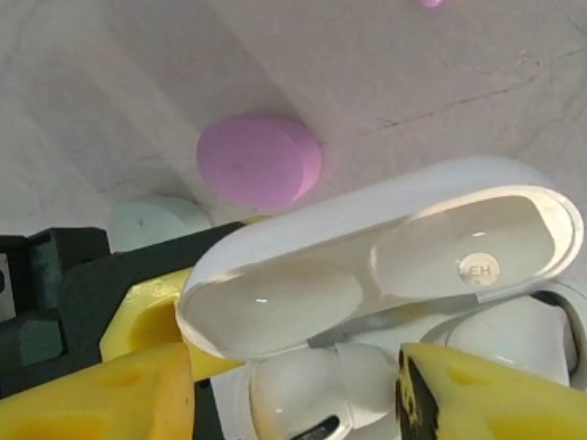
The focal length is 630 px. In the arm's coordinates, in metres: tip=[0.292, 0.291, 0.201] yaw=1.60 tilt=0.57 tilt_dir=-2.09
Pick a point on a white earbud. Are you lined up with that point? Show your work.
White earbud: pixel (316, 402)
Spot straight below the gripper: (316, 354)
Gap right in the image ≈ 0.001 m
Gap up in the image ≈ -0.007 m
Image right, in the arm's axes = (cos(yaw), sin(yaw)) = (cos(1.60), sin(1.60)) = (-0.029, 1.000)
Image up, in the arm's axes = (-sin(yaw), cos(yaw)) = (-1.000, -0.029)
Move = gap right × image right + gap up × image up = 0.001 × (-0.029, 1.000) + (-0.007) × (-1.000, -0.029) = (0.007, 0.001) m
New position = tip + move = (0.292, 0.291) + (0.007, 0.001) = (0.299, 0.292) m
Distance to move = √(0.007² + 0.001²) = 0.007 m
Lined up (within 0.02 m)? 0.007 < 0.02, so yes
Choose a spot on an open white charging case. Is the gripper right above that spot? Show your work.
Open white charging case: pixel (468, 235)
Spot straight below the gripper: (316, 354)
Gap right in the image ≈ 0.022 m
Gap up in the image ≈ 0.022 m
Image right, in the arm's axes = (cos(yaw), sin(yaw)) = (cos(1.60), sin(1.60)) = (-0.029, 1.000)
Image up, in the arm's axes = (-sin(yaw), cos(yaw)) = (-1.000, -0.029)
Move = gap right × image right + gap up × image up = 0.022 × (-0.029, 1.000) + 0.022 × (-1.000, -0.029) = (-0.023, 0.021) m
New position = tip + move = (0.292, 0.291) + (-0.023, 0.021) = (0.269, 0.312) m
Distance to move = √((-0.023)² + 0.021²) = 0.031 m
Lined up (within 0.02 m)? 0.031 ≥ 0.02, so no
